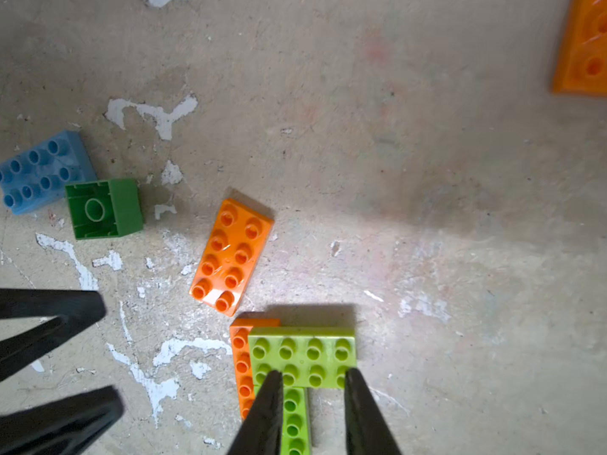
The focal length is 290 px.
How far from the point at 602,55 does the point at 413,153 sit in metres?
0.086

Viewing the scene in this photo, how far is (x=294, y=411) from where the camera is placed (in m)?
0.172

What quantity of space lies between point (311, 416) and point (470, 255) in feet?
0.471

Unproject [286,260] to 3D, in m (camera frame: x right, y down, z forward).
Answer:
(-0.010, 0.019, 0.180)

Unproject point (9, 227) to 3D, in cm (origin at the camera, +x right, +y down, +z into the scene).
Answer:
(-21.3, 0.0, 21.3)

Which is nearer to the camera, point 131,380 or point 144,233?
point 144,233

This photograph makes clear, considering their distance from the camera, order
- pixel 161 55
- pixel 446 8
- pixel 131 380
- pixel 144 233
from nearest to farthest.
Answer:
pixel 446 8
pixel 161 55
pixel 144 233
pixel 131 380

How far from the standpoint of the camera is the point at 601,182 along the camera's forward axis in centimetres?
14.2

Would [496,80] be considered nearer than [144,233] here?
Yes

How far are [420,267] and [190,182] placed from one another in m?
0.148

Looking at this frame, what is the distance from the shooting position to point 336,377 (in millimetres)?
163

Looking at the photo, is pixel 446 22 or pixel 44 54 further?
pixel 44 54

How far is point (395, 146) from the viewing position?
156 mm

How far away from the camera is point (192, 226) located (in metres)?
0.187

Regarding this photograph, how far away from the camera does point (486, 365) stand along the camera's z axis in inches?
6.70

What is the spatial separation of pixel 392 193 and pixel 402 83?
0.054 metres

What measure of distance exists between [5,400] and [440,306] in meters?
0.351

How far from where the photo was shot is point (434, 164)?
0.154 metres

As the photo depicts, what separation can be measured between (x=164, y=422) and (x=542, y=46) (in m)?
0.324

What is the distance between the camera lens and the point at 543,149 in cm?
14.4

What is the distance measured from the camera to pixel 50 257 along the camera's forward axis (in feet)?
0.693

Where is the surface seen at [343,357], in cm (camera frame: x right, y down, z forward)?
(2.3, 6.8, 16.2)

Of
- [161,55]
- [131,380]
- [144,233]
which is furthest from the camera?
[131,380]
